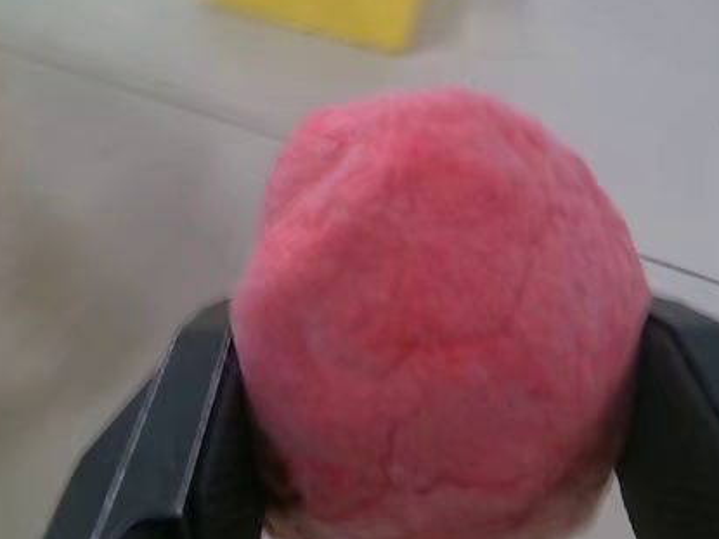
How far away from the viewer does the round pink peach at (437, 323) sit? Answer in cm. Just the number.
6.6
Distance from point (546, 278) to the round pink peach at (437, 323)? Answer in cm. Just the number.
1.2
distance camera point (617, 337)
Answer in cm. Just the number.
7.2
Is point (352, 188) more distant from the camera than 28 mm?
Yep.
